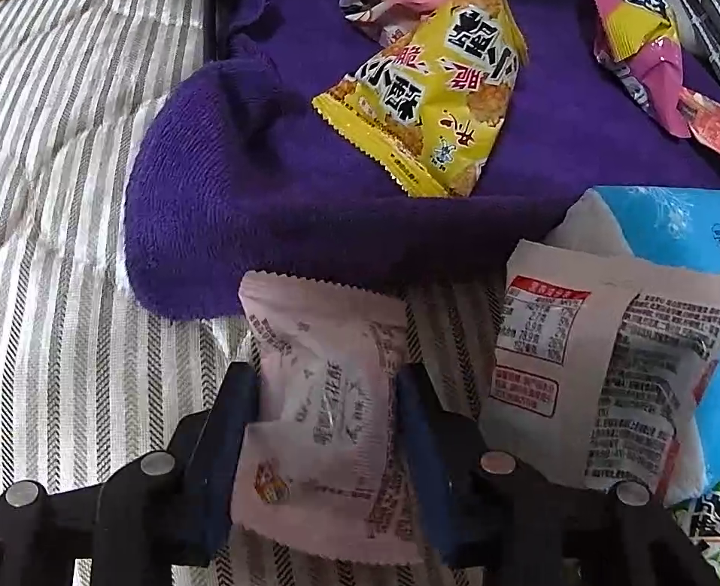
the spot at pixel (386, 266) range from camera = 13.0cm
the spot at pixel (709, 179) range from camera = 21.9cm
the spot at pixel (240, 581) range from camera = 10.1cm
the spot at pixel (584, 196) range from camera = 11.7cm
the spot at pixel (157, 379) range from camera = 12.1cm
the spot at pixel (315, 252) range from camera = 11.9cm
